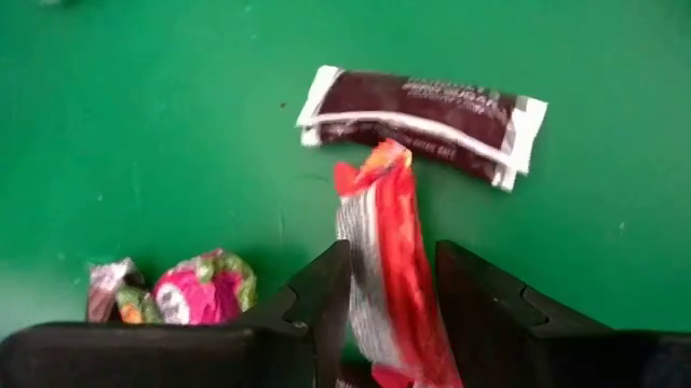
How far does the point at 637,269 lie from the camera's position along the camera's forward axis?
9.4cm

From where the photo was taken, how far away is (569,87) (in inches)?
4.13

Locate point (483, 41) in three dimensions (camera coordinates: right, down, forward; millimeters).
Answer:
(45, -52, 116)

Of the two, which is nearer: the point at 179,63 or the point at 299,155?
the point at 299,155

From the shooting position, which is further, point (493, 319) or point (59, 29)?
point (59, 29)

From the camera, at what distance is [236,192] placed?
0.149m

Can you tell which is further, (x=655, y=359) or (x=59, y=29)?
(x=59, y=29)

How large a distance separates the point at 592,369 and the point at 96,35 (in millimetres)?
259

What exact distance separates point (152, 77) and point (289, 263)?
123 millimetres

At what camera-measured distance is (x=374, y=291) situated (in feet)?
0.352

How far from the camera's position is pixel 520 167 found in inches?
3.86

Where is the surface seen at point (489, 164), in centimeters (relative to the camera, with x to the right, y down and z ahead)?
(4.0, -1.0, 10.0)

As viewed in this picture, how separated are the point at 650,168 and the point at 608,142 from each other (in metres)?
0.012

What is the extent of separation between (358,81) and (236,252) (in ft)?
0.277

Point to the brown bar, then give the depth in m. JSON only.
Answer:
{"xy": [420, 113], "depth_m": 0.103}

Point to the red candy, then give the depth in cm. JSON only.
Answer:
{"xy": [384, 253], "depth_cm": 10.4}

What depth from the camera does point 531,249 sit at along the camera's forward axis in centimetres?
10.5

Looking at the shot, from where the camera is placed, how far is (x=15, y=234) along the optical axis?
20.8 cm

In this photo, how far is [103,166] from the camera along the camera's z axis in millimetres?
184
